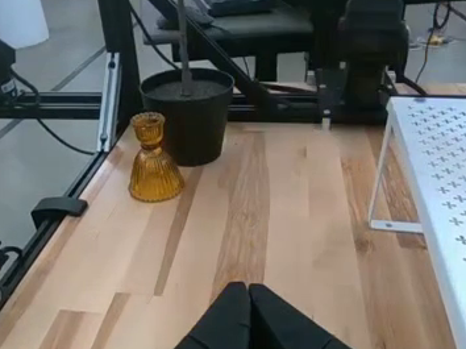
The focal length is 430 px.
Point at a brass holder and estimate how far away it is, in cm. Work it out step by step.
Location: (155, 186)
Edges: (156, 113), (156, 200)
Apparent size = 200 - 113 = 87 px
Physical size ≈ 10.0 cm
Distance from the camera = focal length * physical size / apparent size = 430 * 10.0 / 87 = 49.4 cm
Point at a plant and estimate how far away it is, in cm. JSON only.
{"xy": [182, 25], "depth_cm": 49.5}
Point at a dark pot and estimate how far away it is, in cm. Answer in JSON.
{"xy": [196, 112], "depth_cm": 51.2}
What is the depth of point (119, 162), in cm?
58.8
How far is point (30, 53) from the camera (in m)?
3.988
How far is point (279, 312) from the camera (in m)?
0.084
